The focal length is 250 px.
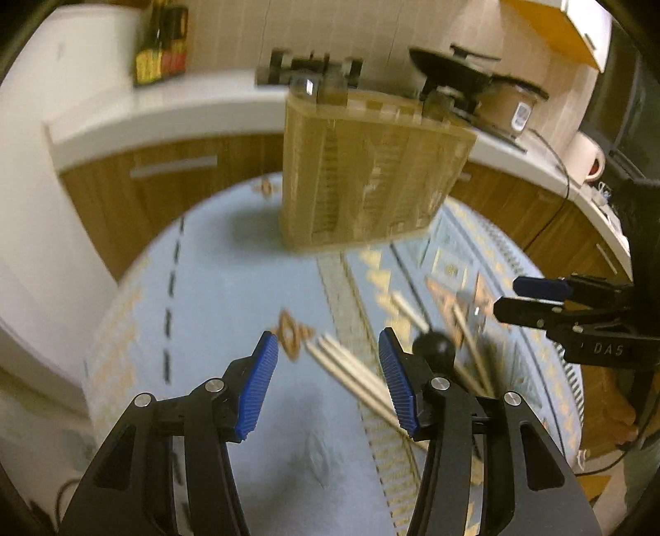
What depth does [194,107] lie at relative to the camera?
9.10 inches

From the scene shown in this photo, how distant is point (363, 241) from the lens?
0.861 feet

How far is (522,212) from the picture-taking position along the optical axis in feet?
1.963

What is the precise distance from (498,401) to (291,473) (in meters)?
0.141

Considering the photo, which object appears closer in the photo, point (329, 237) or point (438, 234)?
point (329, 237)

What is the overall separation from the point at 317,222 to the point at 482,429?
0.199 meters

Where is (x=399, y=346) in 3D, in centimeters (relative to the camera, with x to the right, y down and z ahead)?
(2.9, 3.0, 9.9)

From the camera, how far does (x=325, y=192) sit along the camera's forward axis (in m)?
0.198

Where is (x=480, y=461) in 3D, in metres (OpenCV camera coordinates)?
(0.126, 0.158, 0.140)

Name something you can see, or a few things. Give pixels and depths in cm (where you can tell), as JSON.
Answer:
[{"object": "white mug", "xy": [585, 157]}, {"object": "white counter", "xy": [165, 111], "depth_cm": 22.0}, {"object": "black pan", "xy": [453, 62]}, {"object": "beige slatted utensil holder", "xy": [371, 173], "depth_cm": 19.3}, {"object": "light blue patterned cloth", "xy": [206, 289], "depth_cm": 20.8}]

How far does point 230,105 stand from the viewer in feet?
0.809

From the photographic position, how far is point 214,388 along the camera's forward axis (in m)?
0.073

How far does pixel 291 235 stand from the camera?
23.8cm

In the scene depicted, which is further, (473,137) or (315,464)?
(473,137)

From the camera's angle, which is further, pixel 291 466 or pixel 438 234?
pixel 438 234

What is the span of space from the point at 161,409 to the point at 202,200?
364mm

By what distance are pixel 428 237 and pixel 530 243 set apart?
30.42 inches

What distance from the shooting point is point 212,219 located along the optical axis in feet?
0.863
